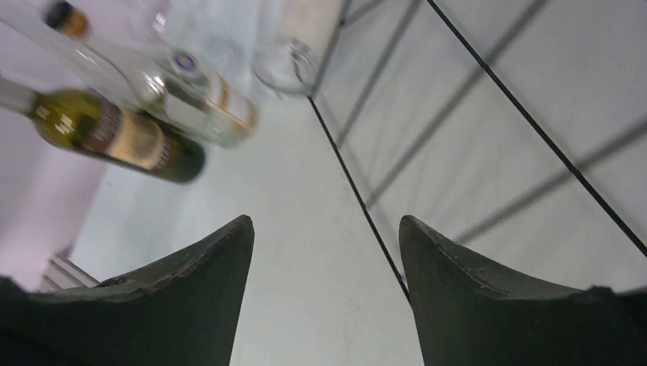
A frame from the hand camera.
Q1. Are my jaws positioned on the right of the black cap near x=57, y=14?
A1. yes

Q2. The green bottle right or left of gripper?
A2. left

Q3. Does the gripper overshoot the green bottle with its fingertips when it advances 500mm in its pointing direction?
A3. yes

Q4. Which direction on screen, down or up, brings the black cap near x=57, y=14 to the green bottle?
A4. down

